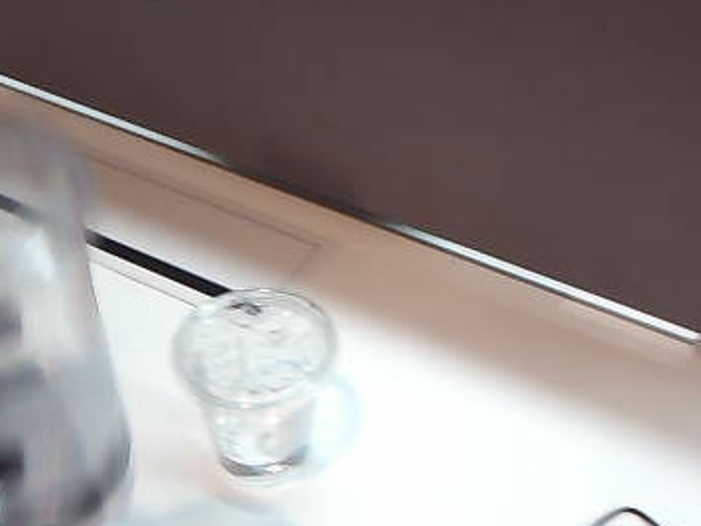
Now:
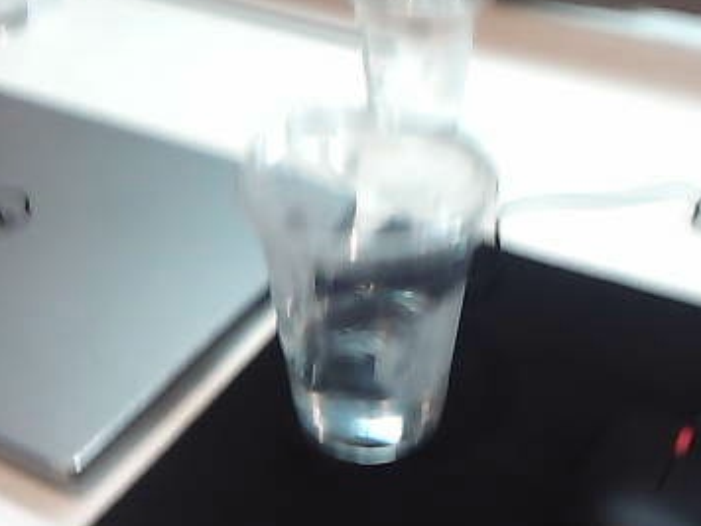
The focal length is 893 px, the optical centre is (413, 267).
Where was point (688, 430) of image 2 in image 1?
out of view
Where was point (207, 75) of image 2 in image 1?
hidden
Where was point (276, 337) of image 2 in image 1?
out of view
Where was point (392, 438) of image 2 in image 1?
out of view
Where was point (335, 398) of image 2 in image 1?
out of view
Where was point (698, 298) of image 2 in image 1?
out of view
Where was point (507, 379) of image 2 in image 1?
out of view
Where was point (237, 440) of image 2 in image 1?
out of view
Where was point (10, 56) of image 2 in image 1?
out of view
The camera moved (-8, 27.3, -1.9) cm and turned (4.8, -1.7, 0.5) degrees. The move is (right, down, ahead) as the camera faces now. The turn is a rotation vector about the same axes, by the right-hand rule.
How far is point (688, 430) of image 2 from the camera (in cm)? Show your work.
Same point in image 1: out of view, so can't triangulate
Depth by eye ≈ 36.4 cm
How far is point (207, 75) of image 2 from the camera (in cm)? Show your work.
Same point in image 1: hidden, so can't triangulate
Depth by eye ≈ 66.7 cm
